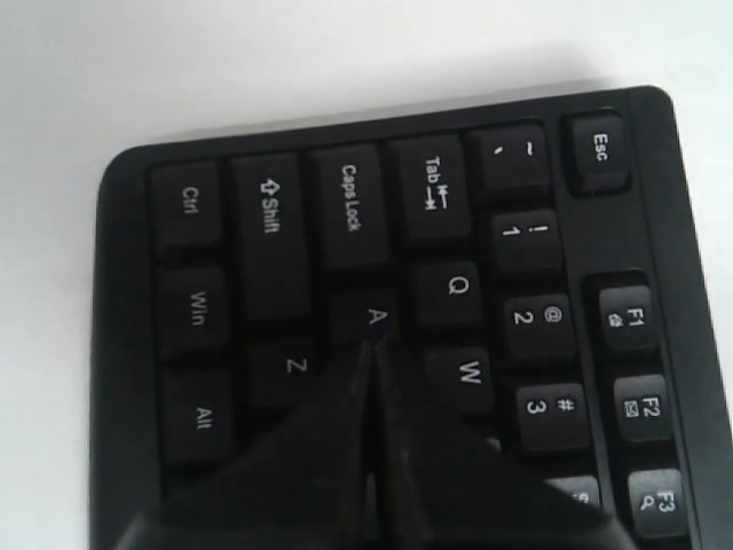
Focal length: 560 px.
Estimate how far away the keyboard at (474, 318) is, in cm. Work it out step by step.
Actual size ~ 14.0 cm
Opposite edges: (93, 318), (709, 318)
Apparent size = 709 - 93 = 616 px
Depth = focal length * actual size / apparent size = 560 * 14.0 / 616 = 12.7 cm
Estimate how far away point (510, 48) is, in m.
0.152
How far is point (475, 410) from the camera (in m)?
0.123
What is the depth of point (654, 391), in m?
0.122
